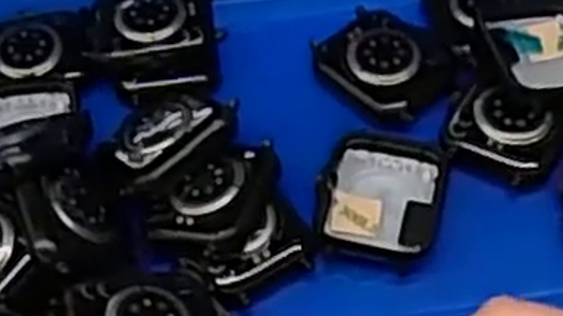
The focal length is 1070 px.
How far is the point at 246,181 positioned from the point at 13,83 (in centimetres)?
9.4

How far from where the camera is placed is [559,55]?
14.26 inches

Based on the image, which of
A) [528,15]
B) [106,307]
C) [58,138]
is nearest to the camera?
[106,307]

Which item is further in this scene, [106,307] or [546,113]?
[546,113]

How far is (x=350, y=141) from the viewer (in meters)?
0.344

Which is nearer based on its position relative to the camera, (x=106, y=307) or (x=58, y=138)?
(x=106, y=307)

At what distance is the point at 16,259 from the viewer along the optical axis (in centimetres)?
30.1

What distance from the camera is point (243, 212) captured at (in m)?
0.319

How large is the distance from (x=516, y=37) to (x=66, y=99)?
15.2 cm

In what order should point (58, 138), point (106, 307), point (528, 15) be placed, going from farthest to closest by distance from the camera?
point (528, 15) → point (58, 138) → point (106, 307)

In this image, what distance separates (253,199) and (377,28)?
0.276 feet

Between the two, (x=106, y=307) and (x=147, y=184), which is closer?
(x=106, y=307)

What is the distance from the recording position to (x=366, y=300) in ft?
1.082

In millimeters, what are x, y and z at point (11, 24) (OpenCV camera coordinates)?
(-96, -47, 373)

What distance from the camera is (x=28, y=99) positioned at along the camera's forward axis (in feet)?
1.166

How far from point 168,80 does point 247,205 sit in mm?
63

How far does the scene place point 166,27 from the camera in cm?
36.0

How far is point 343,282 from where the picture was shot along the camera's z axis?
0.330 metres

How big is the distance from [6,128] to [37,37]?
1.59 inches

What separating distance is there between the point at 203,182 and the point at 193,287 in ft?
0.130

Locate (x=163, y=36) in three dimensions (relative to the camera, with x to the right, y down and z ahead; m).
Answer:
(-0.040, -0.041, 0.360)

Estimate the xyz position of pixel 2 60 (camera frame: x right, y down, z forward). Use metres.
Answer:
(-0.096, -0.034, 0.364)

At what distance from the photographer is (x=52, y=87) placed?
1.179 ft
